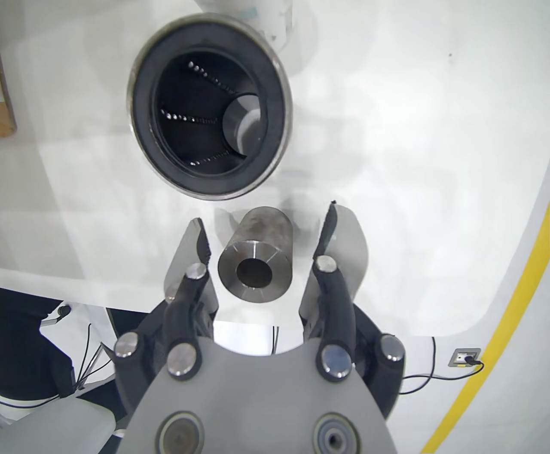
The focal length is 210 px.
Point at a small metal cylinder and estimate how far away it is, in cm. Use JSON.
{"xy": [256, 267], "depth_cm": 10.2}
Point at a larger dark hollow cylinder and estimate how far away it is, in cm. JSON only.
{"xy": [208, 107], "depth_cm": 10.2}
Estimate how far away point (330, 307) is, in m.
0.073
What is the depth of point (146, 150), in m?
0.068
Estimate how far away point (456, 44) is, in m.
0.092
